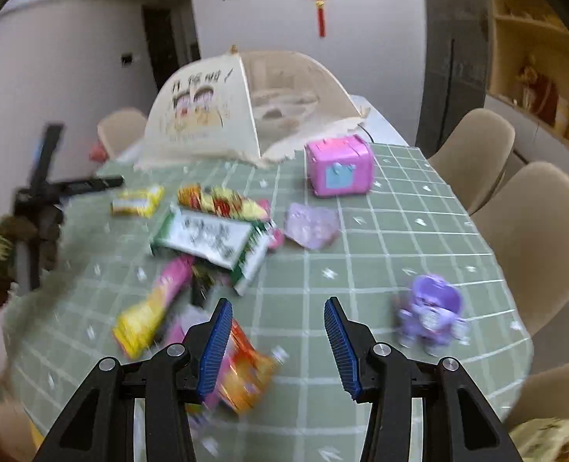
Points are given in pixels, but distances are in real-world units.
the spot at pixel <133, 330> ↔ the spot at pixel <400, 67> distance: 213.8 centimetres
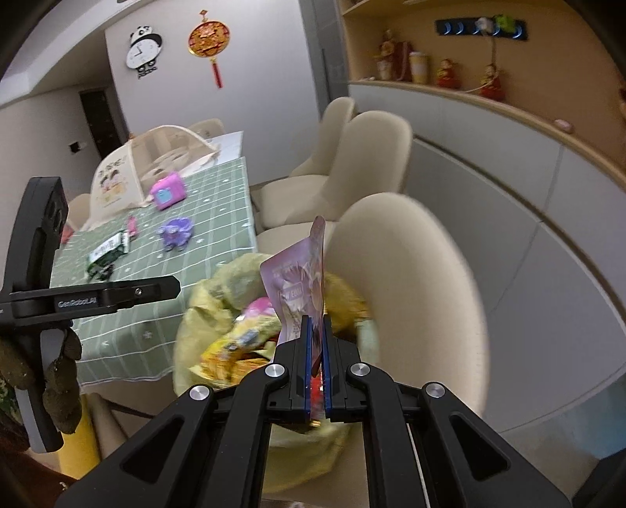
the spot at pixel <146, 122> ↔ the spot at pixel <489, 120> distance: 250.1 centimetres
